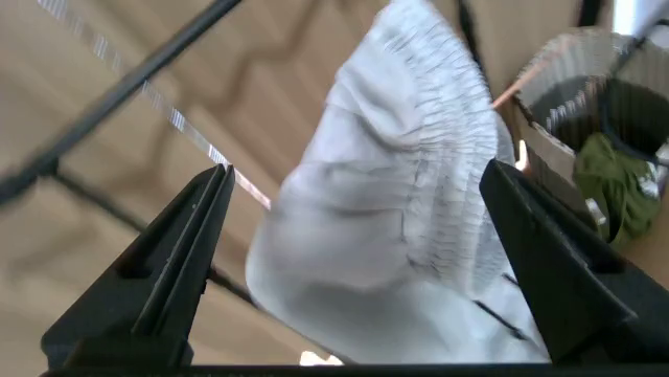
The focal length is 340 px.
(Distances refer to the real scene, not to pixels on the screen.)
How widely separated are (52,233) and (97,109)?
34.6cm

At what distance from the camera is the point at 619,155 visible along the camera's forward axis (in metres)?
0.756

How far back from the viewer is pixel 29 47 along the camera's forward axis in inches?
20.59

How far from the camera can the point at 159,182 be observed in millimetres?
757

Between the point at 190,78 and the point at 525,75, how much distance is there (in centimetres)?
94.2

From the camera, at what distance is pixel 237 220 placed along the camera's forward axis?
875mm

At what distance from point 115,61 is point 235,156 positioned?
27.6cm

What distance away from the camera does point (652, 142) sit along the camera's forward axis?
38.88 inches

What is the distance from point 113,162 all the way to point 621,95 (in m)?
1.423

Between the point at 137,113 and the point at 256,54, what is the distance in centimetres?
26.4

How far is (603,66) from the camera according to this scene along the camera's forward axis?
1062 millimetres

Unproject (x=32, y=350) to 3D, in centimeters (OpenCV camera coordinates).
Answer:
(-63.9, 35.3, 73.6)

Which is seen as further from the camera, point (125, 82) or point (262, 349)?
point (262, 349)

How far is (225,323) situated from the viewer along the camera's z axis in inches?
40.18

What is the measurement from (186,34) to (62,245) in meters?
0.509

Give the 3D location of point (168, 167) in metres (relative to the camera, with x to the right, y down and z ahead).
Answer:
(-0.345, -0.046, 0.738)

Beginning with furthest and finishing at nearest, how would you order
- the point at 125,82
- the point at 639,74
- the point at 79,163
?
the point at 639,74, the point at 79,163, the point at 125,82

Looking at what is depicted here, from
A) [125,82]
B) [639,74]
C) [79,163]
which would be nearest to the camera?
[125,82]

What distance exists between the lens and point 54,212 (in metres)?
0.666

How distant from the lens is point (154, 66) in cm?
51.8

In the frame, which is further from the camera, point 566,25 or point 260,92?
point 566,25

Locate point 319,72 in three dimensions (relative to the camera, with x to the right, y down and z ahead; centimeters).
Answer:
(-2.0, -27.6, 81.4)

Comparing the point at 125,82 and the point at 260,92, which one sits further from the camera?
the point at 260,92
